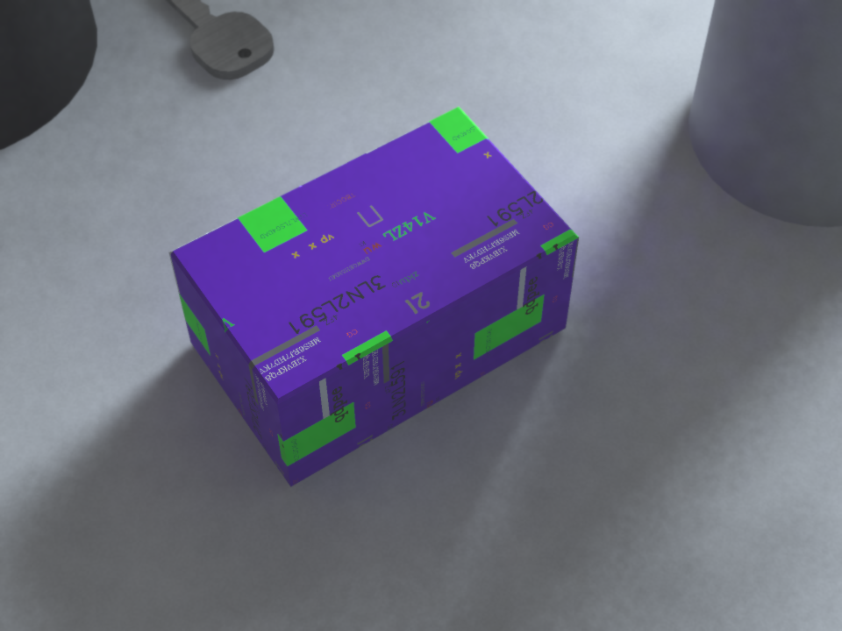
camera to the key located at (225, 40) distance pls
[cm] 41.7
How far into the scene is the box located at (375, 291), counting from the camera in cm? 32.3
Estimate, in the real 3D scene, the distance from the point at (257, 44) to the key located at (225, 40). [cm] 0.9
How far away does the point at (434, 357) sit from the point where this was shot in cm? 33.3
